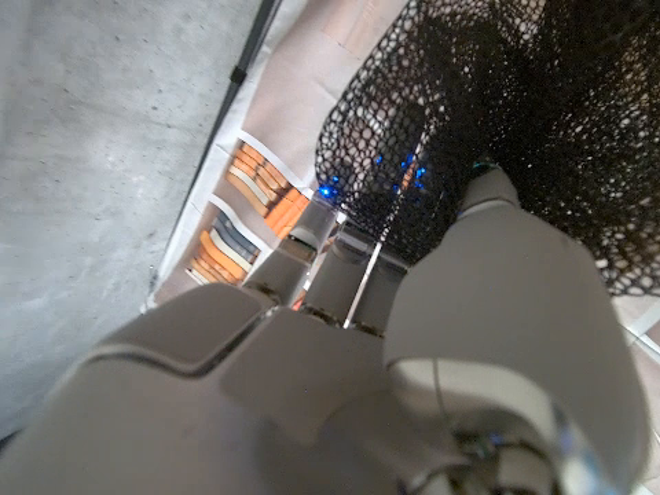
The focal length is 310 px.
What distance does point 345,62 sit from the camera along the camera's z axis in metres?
0.49

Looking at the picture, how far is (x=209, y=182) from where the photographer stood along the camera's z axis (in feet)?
2.16

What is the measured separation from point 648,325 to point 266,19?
0.72 meters

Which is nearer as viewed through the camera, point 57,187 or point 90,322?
point 57,187

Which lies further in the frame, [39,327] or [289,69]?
[39,327]

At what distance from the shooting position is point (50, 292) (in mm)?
805

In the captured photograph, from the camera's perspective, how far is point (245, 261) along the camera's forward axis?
2.106 ft

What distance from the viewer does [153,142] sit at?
71.6 centimetres

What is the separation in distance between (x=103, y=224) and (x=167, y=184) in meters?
0.15

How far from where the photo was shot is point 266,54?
0.55 metres

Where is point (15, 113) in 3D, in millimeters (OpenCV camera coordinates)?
(-440, -176, 526)

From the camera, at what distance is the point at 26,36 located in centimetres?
47.5

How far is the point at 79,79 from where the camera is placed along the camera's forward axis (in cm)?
54.6

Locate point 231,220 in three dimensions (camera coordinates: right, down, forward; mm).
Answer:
(-186, -47, 645)

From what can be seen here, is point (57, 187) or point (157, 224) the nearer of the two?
point (57, 187)

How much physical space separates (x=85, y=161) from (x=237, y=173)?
10.57 inches

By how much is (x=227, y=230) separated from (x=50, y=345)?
65.5 centimetres
